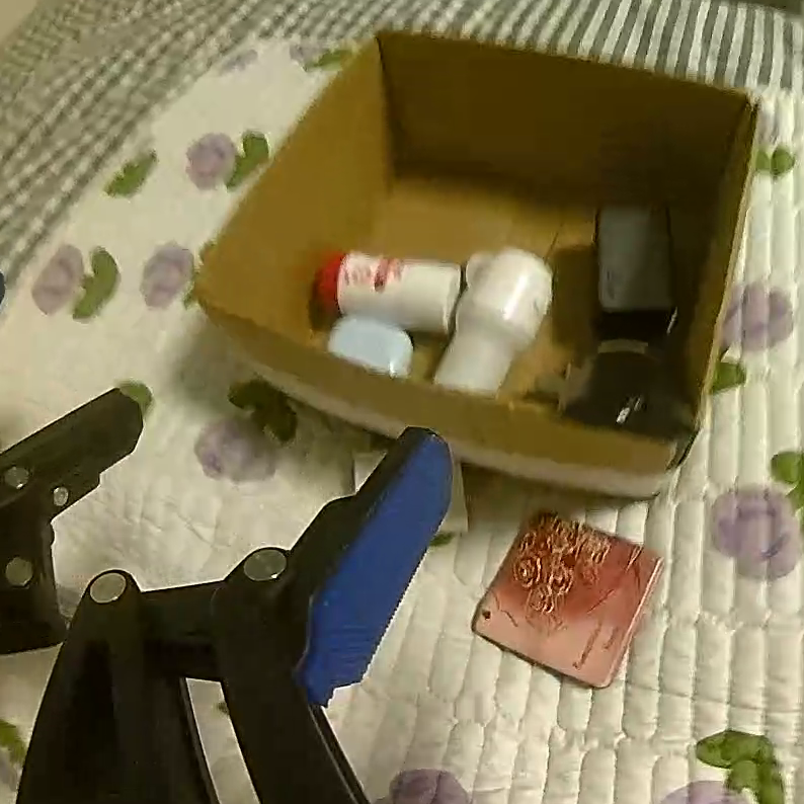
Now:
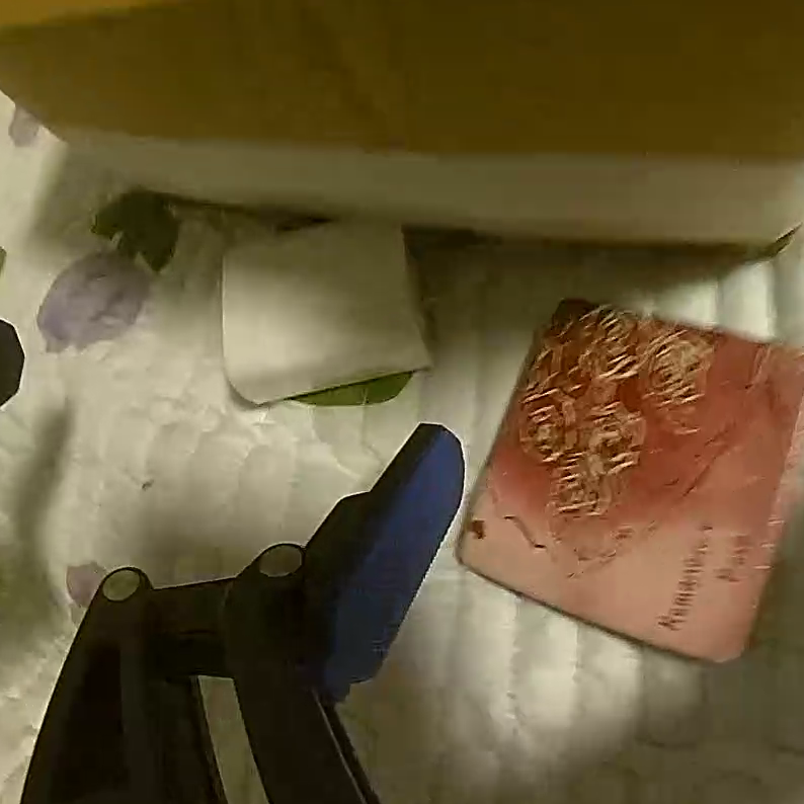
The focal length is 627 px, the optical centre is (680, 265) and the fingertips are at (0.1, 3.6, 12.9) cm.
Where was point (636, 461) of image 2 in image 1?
[569, 591]
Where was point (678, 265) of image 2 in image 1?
[599, 501]
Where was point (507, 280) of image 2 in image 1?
[510, 495]
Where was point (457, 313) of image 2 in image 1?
[483, 507]
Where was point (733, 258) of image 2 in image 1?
[627, 501]
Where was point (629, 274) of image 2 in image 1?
[574, 501]
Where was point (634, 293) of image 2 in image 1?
[576, 510]
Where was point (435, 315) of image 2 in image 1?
[472, 506]
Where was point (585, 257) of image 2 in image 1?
[552, 489]
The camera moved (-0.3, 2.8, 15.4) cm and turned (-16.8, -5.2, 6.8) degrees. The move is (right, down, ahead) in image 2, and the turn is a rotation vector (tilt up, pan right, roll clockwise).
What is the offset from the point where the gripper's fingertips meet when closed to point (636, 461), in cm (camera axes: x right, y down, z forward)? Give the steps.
In image 1: (569, 591)
Lens distortion: too large to triangulate
Depth by eye ≈ 12.6 cm
Right of the camera ≈ -0.9 cm
Down from the camera ≈ 4.1 cm
From the fingertips = (right, down, depth) − fingertips = (-0.9, 4.1, 12.6) − (0.1, 3.6, 12.9) = (-1.0, 0.5, -0.3) cm
Would closing now pinch that exact spot? yes
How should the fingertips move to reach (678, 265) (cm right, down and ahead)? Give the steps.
In image 1: (599, 501)
Lens distortion: too large to triangulate
Depth by eye ≈ 15.5 cm
Right of the camera = (x − centre x) × depth ÷ focal length = (678 − 680) × 15.5 ÷ 627 = 0.0 cm
Down from the camera = (y − centre y) × depth ÷ focal length = (265 − 265) × 15.5 ÷ 627 = 0.0 cm
From the fingertips = (right, down, depth) − fingertips = (0.0, 0.0, 15.5) − (0.1, 3.6, 12.9) = (-0.1, -3.6, 2.6) cm
Would closing now pinch that exact spot? no
